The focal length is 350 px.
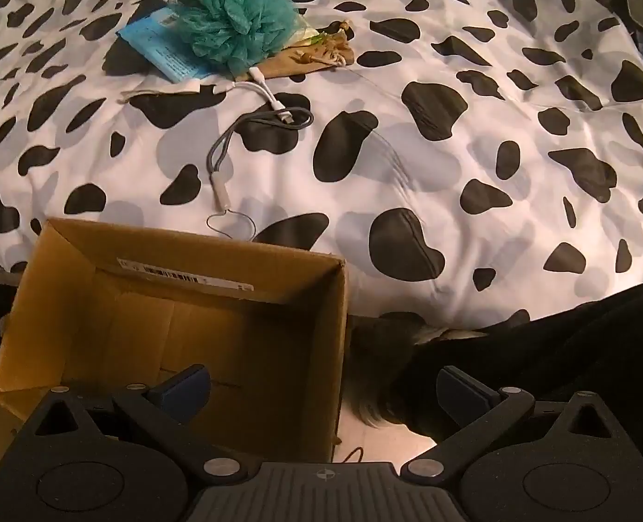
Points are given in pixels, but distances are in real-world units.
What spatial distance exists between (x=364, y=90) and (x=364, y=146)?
79 millimetres

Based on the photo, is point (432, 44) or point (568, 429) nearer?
point (568, 429)

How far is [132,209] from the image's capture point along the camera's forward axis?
10.74 inches

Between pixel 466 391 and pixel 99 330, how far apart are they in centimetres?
36.4

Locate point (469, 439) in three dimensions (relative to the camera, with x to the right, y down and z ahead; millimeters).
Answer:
(32, 38, 62)

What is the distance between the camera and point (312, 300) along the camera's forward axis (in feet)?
0.900

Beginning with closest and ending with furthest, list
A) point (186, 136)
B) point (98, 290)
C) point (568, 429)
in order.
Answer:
point (568, 429), point (186, 136), point (98, 290)

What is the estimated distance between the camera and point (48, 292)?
0.768ft

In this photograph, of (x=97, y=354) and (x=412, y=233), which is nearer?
(x=412, y=233)

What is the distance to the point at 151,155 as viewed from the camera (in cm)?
28.0

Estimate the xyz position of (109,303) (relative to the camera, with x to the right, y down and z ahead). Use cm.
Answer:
(-23.6, 4.3, 33.4)

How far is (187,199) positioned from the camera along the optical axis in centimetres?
27.7

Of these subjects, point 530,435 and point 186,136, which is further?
point 186,136

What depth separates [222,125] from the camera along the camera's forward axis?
29.0cm

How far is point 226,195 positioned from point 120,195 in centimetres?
10.3

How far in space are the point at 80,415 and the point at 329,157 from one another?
0.861ft

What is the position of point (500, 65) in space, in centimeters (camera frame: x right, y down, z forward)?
(24.6, -27.8, 38.3)

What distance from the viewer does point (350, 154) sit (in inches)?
11.22

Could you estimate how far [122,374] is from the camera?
0.325m

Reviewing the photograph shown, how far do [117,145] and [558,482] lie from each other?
0.369m

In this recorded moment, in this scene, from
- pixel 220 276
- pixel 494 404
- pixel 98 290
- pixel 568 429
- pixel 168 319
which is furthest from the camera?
pixel 168 319

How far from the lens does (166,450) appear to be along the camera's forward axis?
0.192 feet

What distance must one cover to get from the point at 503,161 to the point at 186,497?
0.347m
